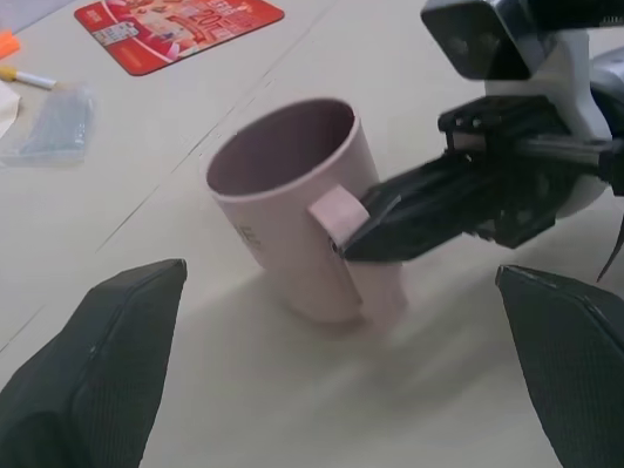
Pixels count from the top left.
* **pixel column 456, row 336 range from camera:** 24 centimetres
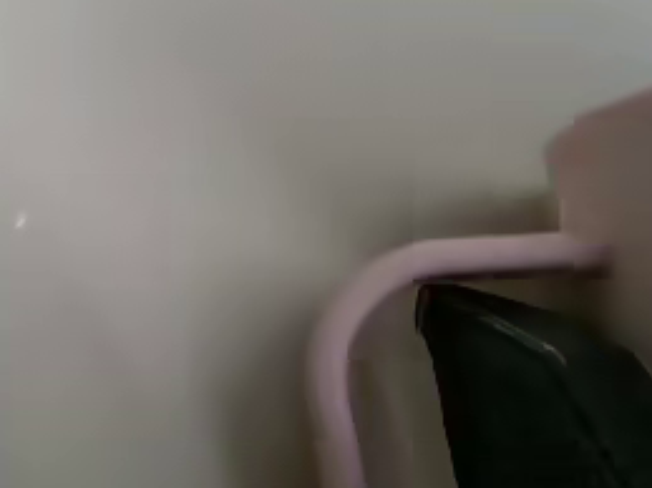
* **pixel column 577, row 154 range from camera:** 10 centimetres
